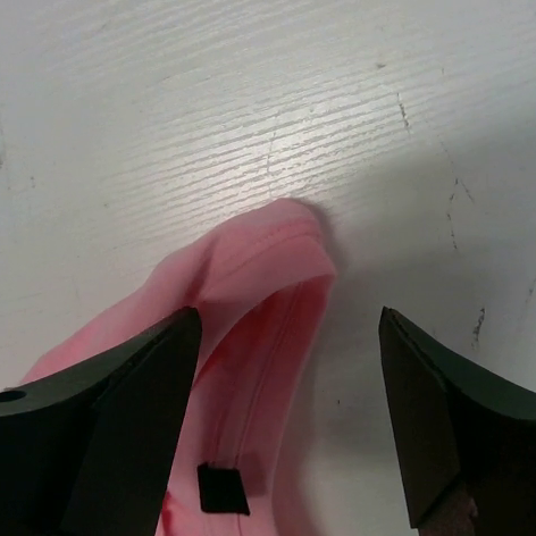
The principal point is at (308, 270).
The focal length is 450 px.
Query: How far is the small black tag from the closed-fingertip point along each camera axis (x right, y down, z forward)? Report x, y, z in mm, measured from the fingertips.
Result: (-23, 56, -1)
